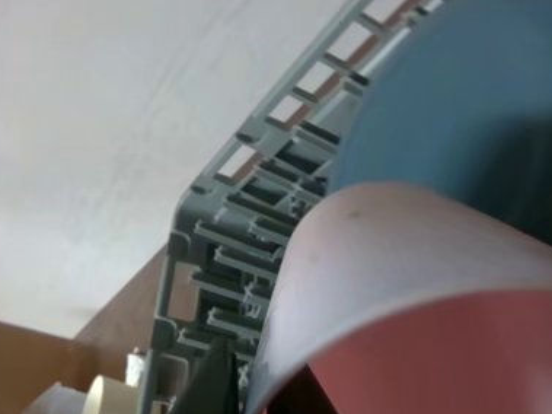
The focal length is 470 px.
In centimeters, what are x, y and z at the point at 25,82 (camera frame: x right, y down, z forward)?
(-31.4, -15.6, 56.6)

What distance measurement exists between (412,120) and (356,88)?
0.526ft

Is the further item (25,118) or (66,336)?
(66,336)

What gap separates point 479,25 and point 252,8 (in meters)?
0.32

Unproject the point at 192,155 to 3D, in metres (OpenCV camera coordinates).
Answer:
(-0.117, -0.073, 0.658)

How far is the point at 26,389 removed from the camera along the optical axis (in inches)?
49.54

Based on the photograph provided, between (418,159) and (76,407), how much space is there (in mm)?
739

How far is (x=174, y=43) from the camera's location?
1.673ft

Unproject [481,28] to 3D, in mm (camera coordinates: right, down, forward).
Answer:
(83, -73, 197)

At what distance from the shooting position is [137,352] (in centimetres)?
70.4

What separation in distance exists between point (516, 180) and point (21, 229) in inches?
35.52

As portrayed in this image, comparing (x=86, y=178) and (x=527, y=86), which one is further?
(x=86, y=178)

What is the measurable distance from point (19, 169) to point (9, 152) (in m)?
0.04

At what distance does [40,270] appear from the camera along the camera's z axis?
1.00 metres

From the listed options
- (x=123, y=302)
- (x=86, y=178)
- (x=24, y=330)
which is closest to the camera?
(x=86, y=178)

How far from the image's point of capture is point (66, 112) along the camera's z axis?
1.991 ft

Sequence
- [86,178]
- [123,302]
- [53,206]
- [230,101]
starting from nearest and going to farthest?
[230,101], [86,178], [53,206], [123,302]

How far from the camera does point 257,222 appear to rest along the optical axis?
51.1 cm

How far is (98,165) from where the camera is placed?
2.266 ft

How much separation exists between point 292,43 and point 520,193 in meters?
0.39

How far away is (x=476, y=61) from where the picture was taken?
0.19 metres

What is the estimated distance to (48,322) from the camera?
1.26 meters

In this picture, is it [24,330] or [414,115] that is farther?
[24,330]
